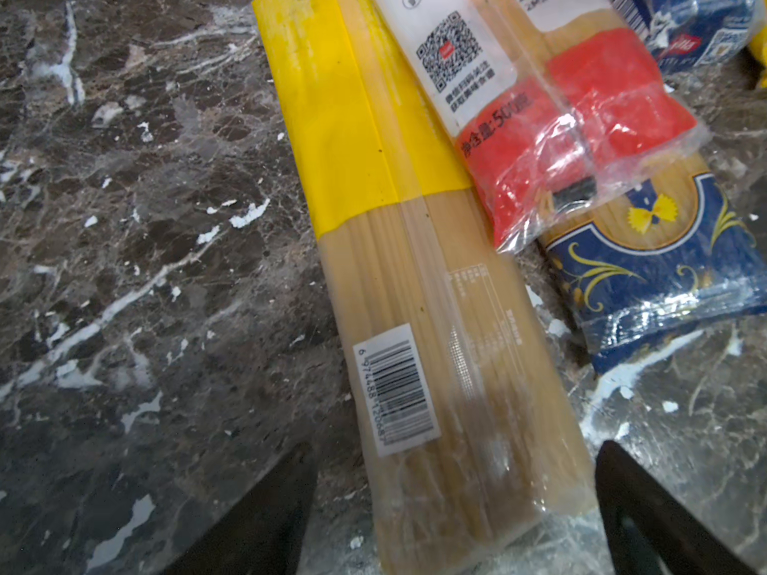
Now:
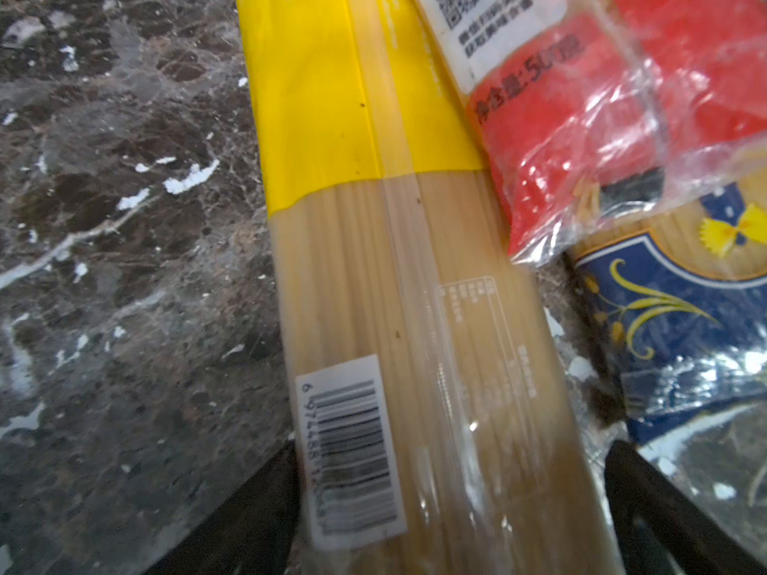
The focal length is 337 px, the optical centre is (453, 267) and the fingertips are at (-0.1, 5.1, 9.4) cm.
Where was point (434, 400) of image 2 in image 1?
[451, 349]
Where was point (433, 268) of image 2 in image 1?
[442, 261]
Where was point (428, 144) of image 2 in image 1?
[429, 174]
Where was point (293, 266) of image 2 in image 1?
[342, 270]
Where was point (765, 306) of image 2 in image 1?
[674, 265]
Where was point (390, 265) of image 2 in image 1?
[411, 262]
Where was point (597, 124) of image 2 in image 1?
[544, 152]
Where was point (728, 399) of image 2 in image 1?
[656, 332]
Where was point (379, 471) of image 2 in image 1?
[418, 399]
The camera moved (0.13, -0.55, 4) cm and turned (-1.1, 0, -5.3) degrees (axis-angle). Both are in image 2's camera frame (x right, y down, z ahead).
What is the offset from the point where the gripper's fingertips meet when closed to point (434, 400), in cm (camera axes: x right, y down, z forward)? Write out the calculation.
Same point in image 1: (451, 349)
Lens distortion: small
With the camera's turn undone = (451, 349) rotated by (1.1, 0, 5.3) degrees = (444, 342)
Shift in y = 342 − 400 = -58 px
Pixels from centre = 342 − 267 = 75 px
Depth = (focal length × move down − pixels from centre × move ahead) / shift = (337 × (-0.55) − 75 × 4) / (-58) = (-185.35 − 300) / (-58) = -485.35 / (-58) = 8.4 cm
Right of the camera ≈ -0.5 cm
Down from the camera ≈ 3.1 cm
Offset = (right, down, depth) − fingertips = (-0.5, 3.1, 8.4) − (-0.1, 5.1, 9.4) = (-0.4, -2.0, -1.0) cm
Between the fingers? no
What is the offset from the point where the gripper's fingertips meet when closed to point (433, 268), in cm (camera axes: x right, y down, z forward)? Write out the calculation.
Same point in image 1: (442, 261)
Lens distortion: small, but non-square pixels can throw off triangulation
Depth by eye ≈ 9.5 cm
Right of the camera = (x − centre x) × depth / focal length = (433 − 453) × 9.5 / 337 = -0.6 cm
Down from the camera = (y − centre y) × depth / focal length = (268 − 267) × 9.5 / 337 = 0.0 cm
Offset = (right, down, depth) − fingertips = (-0.6, 0.0, 9.5) − (-0.1, 5.1, 9.4) = (-0.5, -5.1, 0.1) cm
Between the fingers? no
